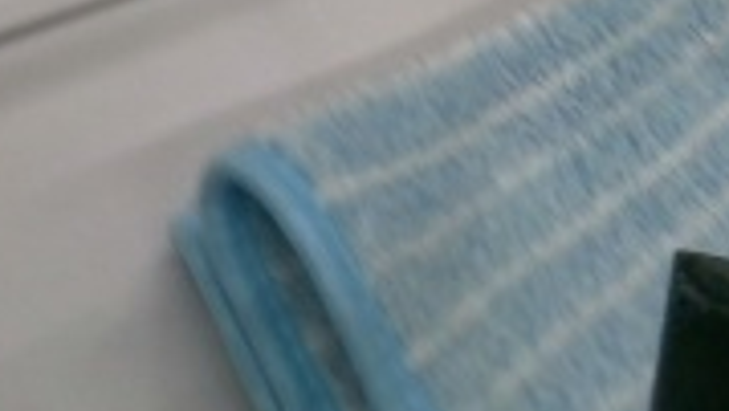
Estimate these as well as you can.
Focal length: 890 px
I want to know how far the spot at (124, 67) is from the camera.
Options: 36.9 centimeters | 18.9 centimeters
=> 18.9 centimeters
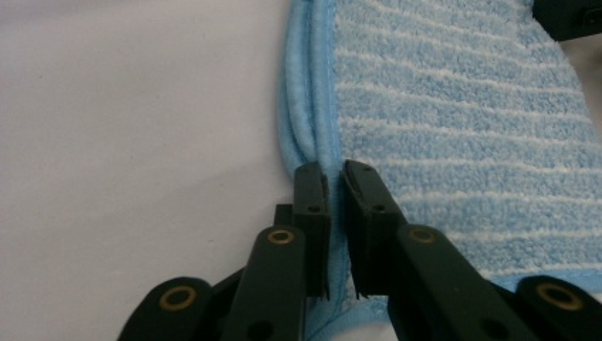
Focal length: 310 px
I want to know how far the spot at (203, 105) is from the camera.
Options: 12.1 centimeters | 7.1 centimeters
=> 12.1 centimeters
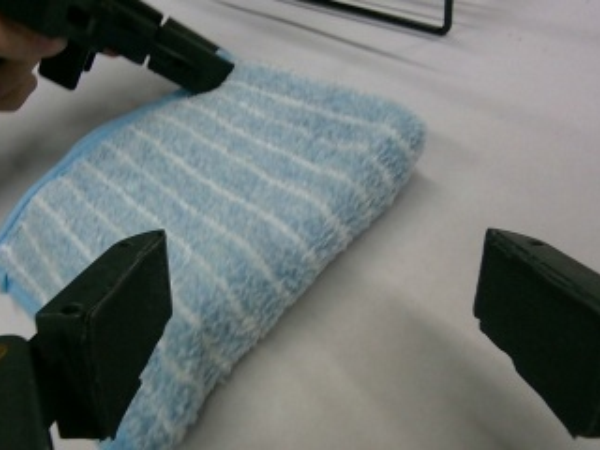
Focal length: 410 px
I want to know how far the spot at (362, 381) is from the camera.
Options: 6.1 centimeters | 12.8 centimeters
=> 12.8 centimeters
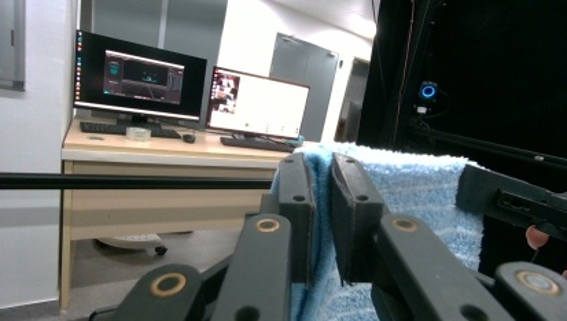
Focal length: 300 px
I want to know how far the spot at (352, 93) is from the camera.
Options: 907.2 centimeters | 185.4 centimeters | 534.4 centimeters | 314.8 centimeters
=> 534.4 centimeters
